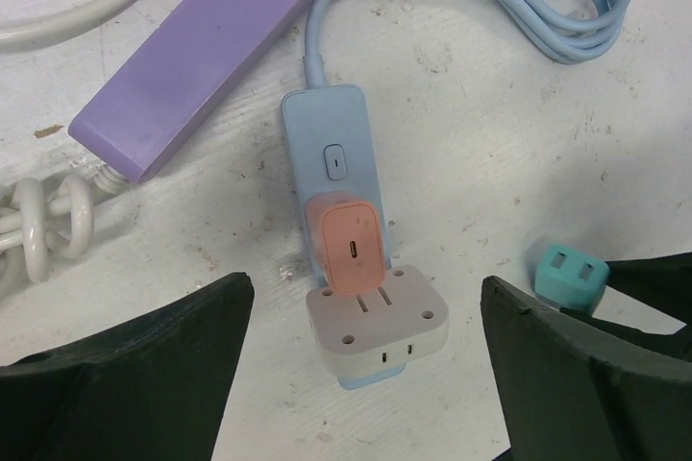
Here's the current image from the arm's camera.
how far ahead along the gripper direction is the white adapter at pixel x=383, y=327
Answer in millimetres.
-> 9 mm.
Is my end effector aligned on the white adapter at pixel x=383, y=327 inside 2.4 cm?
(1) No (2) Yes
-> 1
